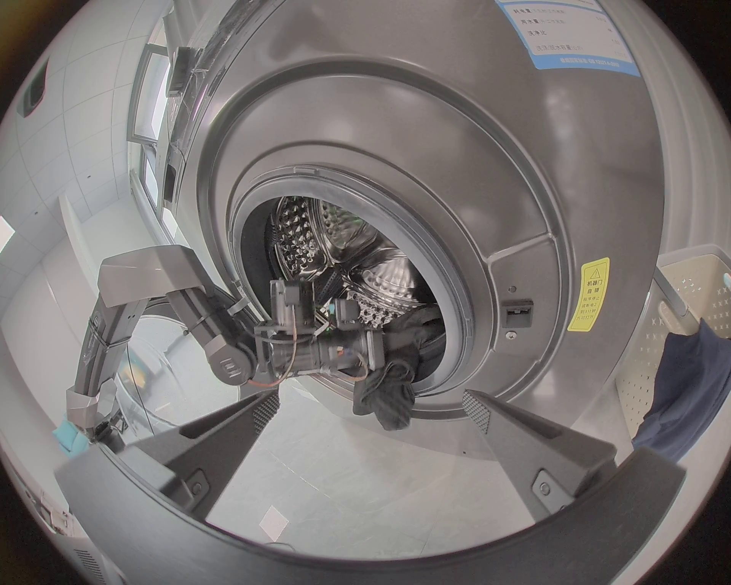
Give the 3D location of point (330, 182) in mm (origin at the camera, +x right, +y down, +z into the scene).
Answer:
(-23, -72, 117)

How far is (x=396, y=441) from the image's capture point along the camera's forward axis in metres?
0.463

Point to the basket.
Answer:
(696, 285)

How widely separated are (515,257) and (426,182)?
2.63 inches

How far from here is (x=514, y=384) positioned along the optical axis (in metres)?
0.151

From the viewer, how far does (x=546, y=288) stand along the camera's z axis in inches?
3.68

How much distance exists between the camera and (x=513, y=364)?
141 mm

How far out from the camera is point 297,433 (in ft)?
1.935

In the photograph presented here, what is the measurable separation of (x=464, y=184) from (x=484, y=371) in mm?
165

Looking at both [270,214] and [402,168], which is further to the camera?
[270,214]

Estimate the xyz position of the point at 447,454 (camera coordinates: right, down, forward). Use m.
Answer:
(0.199, 0.400, 0.380)

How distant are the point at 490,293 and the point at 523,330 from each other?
4.0cm

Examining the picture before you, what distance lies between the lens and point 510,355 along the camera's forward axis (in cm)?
13.8

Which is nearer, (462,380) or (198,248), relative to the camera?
(462,380)

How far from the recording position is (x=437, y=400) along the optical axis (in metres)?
0.237

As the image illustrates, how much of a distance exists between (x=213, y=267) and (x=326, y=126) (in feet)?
1.106

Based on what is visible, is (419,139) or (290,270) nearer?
(419,139)

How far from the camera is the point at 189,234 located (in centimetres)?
27.9
